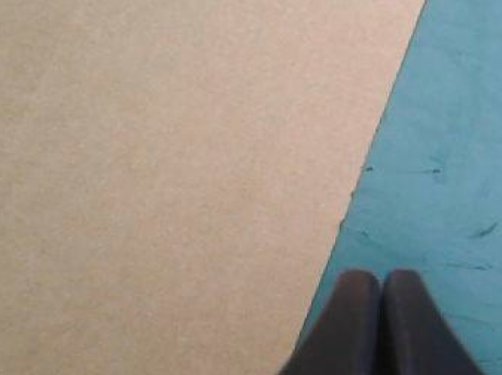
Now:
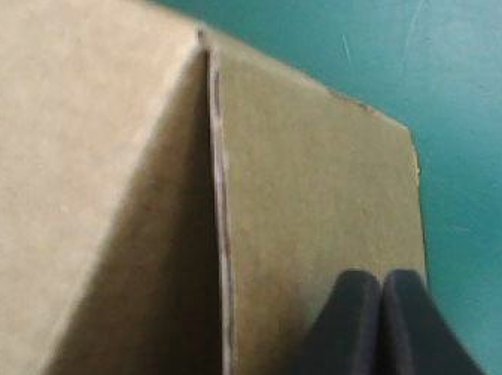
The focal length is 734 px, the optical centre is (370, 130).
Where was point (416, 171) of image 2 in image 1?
out of view
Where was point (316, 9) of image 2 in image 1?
out of view
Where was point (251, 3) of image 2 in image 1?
out of view
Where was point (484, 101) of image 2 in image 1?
out of view
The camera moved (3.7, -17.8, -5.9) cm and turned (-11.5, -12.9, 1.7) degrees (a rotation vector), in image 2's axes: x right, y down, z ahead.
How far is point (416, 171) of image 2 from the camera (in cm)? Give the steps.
In image 1: out of view, so can't triangulate
Depth by eye ≈ 27.0 cm
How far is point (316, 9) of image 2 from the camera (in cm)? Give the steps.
In image 1: out of view, so can't triangulate
Depth by eye ≈ 28.3 cm
